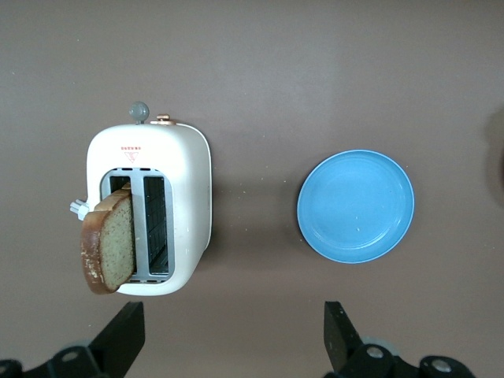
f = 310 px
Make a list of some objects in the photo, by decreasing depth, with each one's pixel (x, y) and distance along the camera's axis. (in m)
- blue plate: [355, 206], 0.532 m
- white toaster: [165, 162], 0.363 m
- bread slice: [107, 232], 0.325 m

